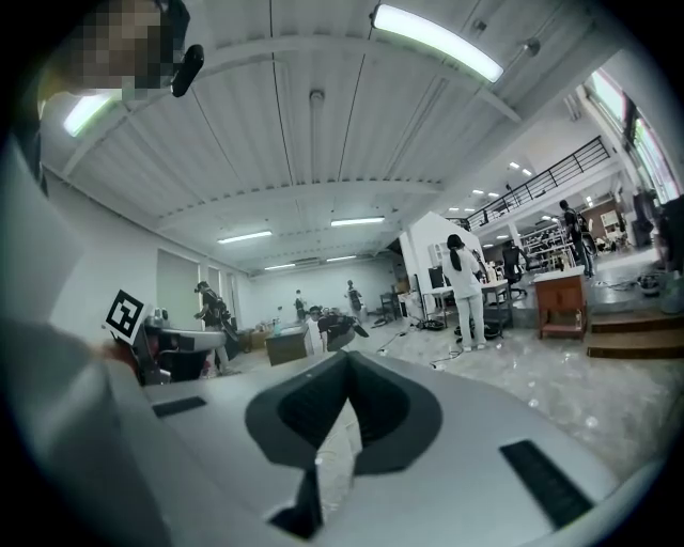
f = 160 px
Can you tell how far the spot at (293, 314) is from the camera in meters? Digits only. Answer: 4.92
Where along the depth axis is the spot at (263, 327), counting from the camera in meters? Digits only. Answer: 4.35
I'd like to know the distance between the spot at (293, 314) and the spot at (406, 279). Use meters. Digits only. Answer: 3.91
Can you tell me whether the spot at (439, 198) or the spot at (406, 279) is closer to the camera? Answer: spot at (439, 198)
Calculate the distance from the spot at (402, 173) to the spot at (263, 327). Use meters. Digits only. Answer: 5.21
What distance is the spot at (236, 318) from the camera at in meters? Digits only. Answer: 4.74
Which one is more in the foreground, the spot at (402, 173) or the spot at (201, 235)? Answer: spot at (402, 173)
